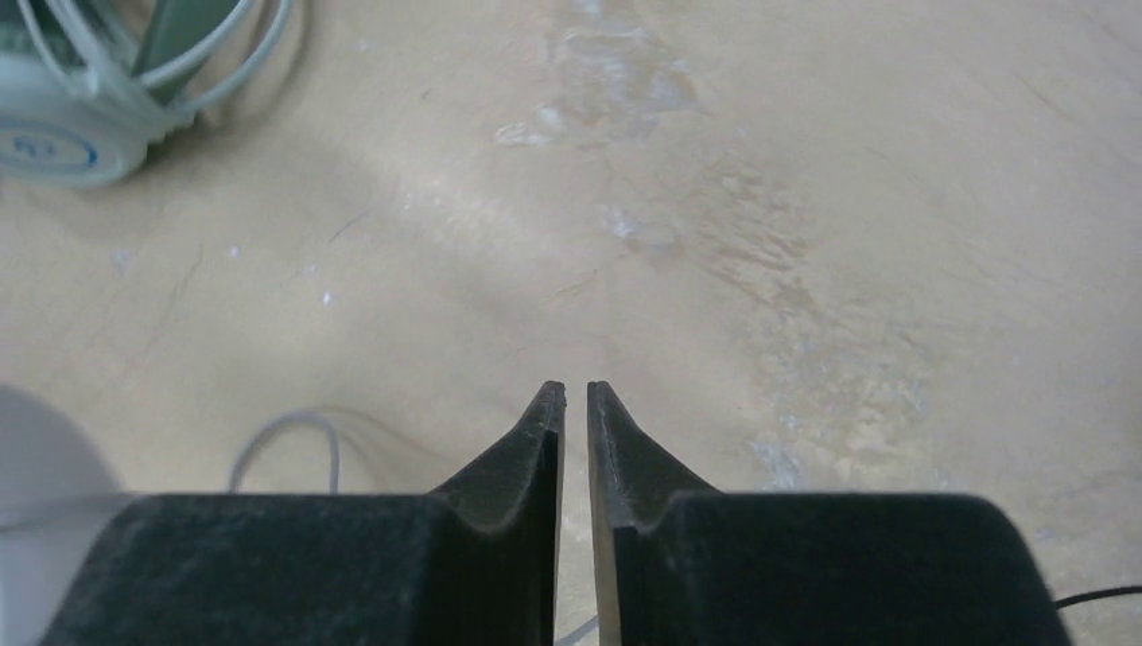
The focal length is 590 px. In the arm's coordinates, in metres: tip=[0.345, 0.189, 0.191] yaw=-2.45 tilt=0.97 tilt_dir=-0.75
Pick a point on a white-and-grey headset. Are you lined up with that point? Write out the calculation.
White-and-grey headset: pixel (93, 81)
Going straight down, the gripper lands at: (639, 380)
Error right in the picture ~ -0.280 m
Error up in the picture ~ 0.159 m
Picture right, in the arm's axes = (cos(yaw), sin(yaw)) = (cos(-2.45), sin(-2.45)) = (-0.770, -0.638)
Picture up, in the arm's axes = (-sin(yaw), cos(yaw)) = (0.638, -0.770)
Move = error right * picture right + error up * picture up = -0.280 * (-0.770, -0.638) + 0.159 * (0.638, -0.770) = (0.317, 0.056) m
New position = tip + move = (0.345, 0.189) + (0.317, 0.056) = (0.662, 0.245) m
Length of the move = sqrt(0.317**2 + 0.056**2) = 0.322 m
Lined up (within 0.02 m)? 0.322 >= 0.02, so no
